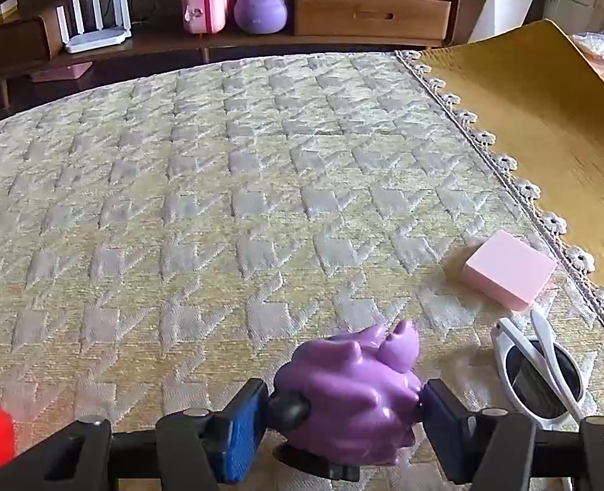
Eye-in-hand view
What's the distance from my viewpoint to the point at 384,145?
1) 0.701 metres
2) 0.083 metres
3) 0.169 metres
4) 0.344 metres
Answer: 4)
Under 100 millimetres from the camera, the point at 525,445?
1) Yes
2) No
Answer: 1)
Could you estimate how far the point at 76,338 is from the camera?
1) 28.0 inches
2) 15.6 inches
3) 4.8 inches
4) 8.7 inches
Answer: 4)
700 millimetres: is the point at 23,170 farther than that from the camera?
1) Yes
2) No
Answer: 2)
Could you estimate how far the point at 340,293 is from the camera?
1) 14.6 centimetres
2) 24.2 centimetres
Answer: 2)
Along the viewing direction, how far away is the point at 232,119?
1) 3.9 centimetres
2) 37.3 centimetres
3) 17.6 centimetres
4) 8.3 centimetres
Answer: 2)
